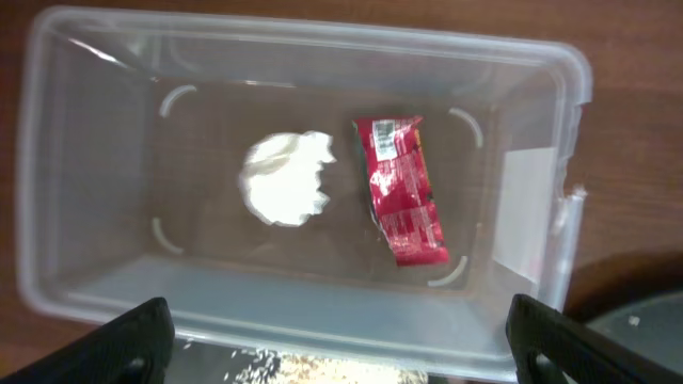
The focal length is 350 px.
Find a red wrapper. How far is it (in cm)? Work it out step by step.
Pixel: (403, 207)
Endpoints: (387, 118), (415, 263)
Apparent span = sqrt((415 - 387)**2 + (263 - 118)**2) = 148 px
Actual span ~ 11.9 cm
Distance = focal length * actual span / apparent span = 350 * 11.9 / 148 = 28.1 cm
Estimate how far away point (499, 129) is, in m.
0.268
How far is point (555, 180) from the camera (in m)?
0.191
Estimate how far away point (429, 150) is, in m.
0.284
